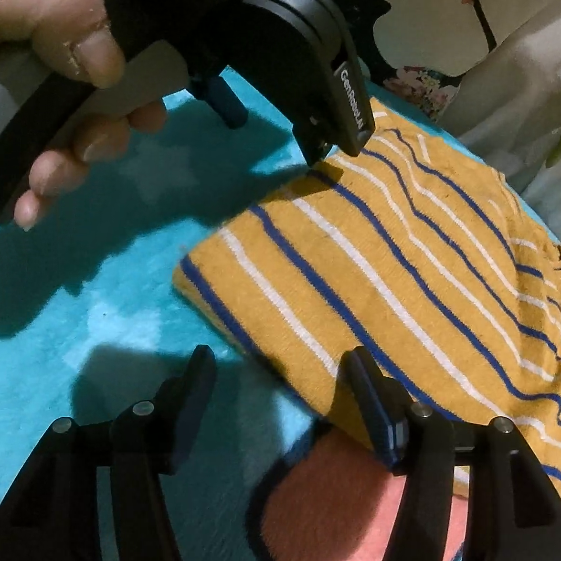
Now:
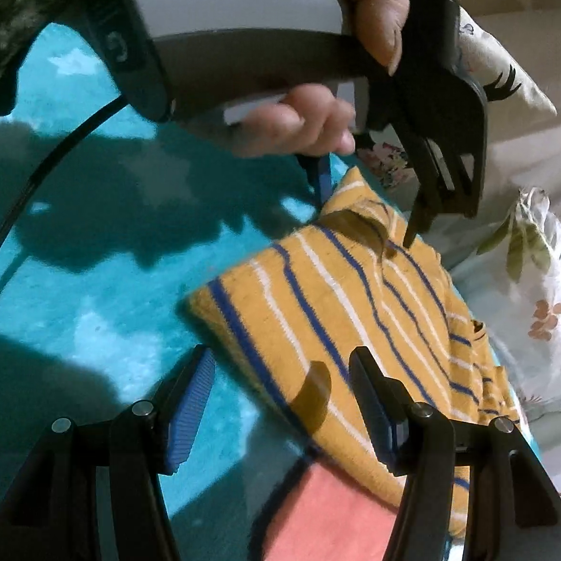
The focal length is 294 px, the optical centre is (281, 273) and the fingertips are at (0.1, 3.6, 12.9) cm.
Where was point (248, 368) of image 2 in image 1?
[231, 336]
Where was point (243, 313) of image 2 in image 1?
[214, 283]
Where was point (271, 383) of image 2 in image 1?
[254, 349]
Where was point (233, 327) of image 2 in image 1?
[207, 298]
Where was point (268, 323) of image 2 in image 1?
[243, 289]
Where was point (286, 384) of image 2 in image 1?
[271, 349]
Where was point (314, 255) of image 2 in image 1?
[304, 203]
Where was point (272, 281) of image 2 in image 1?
[247, 244]
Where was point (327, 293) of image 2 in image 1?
[323, 240]
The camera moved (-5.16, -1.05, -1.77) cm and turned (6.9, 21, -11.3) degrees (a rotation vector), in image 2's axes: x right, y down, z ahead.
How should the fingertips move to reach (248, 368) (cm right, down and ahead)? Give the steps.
Match in image 1: (231, 336)
Lens distortion: small
Without the rotation = (231, 336) rotated by (-6.9, -21, 11.3) degrees = (84, 362)
Shift in x = 84 − 248 = -164 px
Pixels from centre = 84 − 281 = -197 px
Depth = (focal length × move right − pixels from centre × move ahead) / shift = (294 × (-5.16) − (-197) × (-1.77)) / (-164) = (-1517.04 − 348.69) / (-164) = -1865.73 / (-164) = 11.4 cm
Right of the camera ≈ -1.4 cm
Down from the camera ≈ 3.9 cm
From the fingertips = (right, down, depth) − fingertips = (-1.4, 3.9, 11.4) − (0.1, 3.6, 12.9) = (-1.5, 0.3, -1.5) cm
Between the fingers? yes
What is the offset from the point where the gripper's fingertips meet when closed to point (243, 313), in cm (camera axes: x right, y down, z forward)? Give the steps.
Match in image 1: (214, 283)
Lens distortion: small
Without the rotation = (214, 283) rotated by (-6.9, -21, 11.3) degrees = (78, 296)
Shift in x = 78 − 243 = -165 px
Pixels from centre = 78 − 281 = -203 px
Depth = (focal length × move right − pixels from centre × move ahead) / shift = (294 × (-5.16) − (-203) × (-1.77)) / (-165) = (-1517.04 − 359.31) / (-165) = -1876.35 / (-165) = 11.4 cm
Right of the camera = (x − centre x) × depth / focal length = (243 − 281) × 11.4 / 294 = -1.5 cm
Down from the camera = (y − centre y) × depth / focal length = (313 − 273) × 11.4 / 294 = 1.6 cm
From the fingertips = (right, down, depth) − fingertips = (-1.5, 1.6, 11.4) − (0.1, 3.6, 12.9) = (-1.6, -2.0, -1.5) cm
Between the fingers? no
